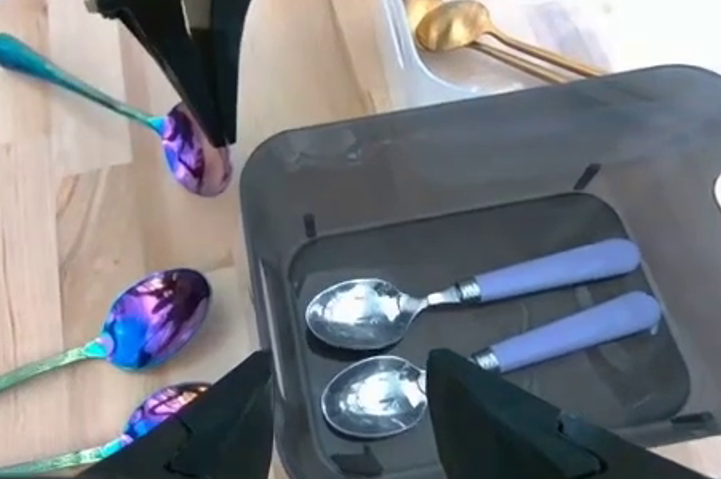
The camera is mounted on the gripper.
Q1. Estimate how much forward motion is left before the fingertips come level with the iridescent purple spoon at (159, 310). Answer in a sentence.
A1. In the gripper's forward direction, the gap from the tips to the iridescent purple spoon at (159, 310) measures 4.8 inches.

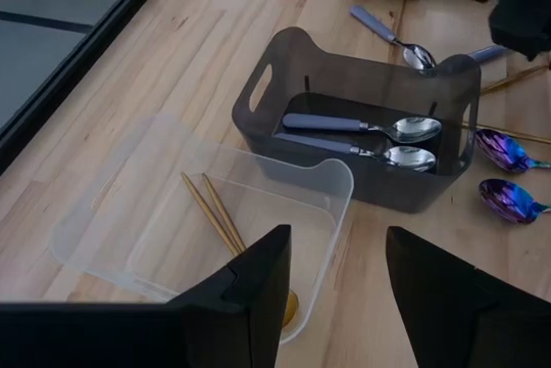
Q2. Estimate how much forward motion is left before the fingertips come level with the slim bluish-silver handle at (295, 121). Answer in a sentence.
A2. In the gripper's forward direction, the gap from the tips to the slim bluish-silver handle at (295, 121) measures 10.5 inches.

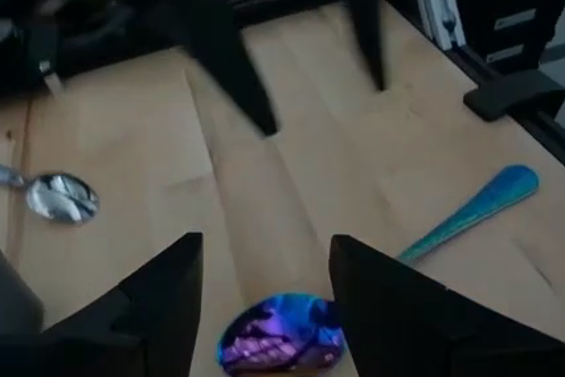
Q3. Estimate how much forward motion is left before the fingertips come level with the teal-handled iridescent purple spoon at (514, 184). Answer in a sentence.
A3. In the gripper's forward direction, the gap from the tips to the teal-handled iridescent purple spoon at (514, 184) measures 5.1 inches.

